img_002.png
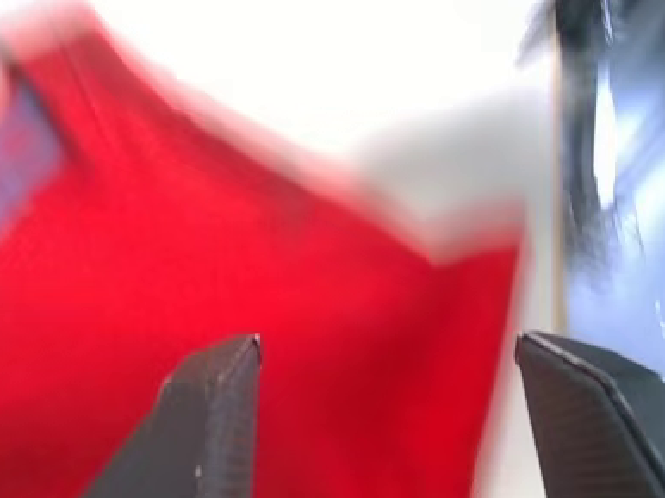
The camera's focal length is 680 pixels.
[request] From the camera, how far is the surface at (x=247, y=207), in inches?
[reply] 9.9 in.
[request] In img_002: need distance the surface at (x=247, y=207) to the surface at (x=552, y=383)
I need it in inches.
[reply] 7.0 in.
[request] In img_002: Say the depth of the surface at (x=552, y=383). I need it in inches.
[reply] 3.4 in.
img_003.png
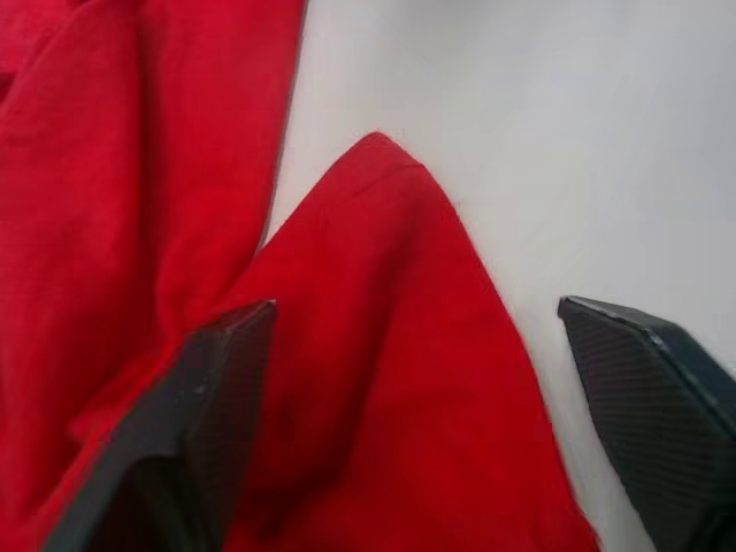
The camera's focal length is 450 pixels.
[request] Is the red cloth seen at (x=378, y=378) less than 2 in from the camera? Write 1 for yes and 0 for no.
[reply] 0
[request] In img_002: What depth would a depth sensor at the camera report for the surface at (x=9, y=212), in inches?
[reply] 8.6 in.
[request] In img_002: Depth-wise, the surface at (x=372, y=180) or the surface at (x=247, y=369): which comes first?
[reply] The surface at (x=247, y=369).
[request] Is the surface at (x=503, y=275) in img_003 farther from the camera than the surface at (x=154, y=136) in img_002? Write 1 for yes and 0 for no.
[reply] 0
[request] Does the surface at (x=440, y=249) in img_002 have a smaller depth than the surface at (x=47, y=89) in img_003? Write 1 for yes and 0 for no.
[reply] 0
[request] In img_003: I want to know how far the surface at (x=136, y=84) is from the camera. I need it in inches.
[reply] 5.6 in.
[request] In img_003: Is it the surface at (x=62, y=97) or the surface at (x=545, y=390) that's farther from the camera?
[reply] The surface at (x=62, y=97).
